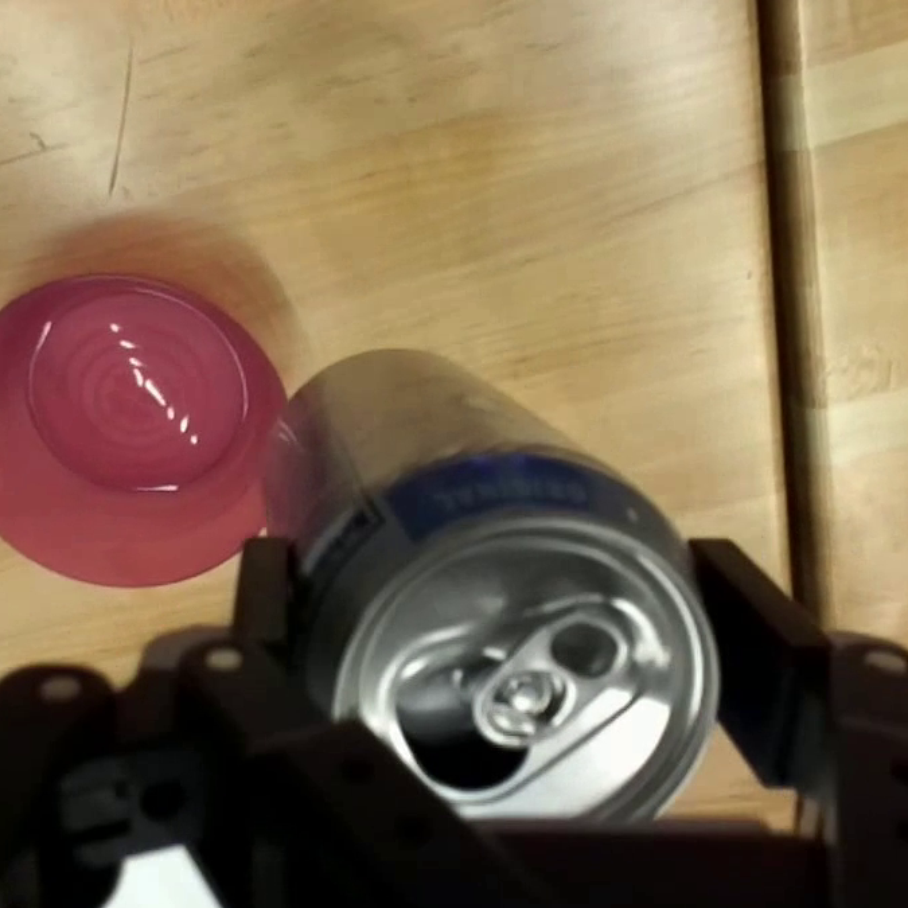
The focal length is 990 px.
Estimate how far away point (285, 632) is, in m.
0.13
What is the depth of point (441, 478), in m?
0.14
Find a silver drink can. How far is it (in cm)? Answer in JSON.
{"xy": [525, 671], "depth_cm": 13.9}
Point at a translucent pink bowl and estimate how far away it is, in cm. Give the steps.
Pixel: (81, 519)
Opposite edges: (84, 583), (138, 279)
Size in the image = √((138 - 84)² + (583 - 279)²) = 309 px
True size ≈ 11.3 cm
Depth = focal length × true size / size in the image = 990 × 11.3 / 309 = 36.2 cm
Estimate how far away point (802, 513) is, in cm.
41.8
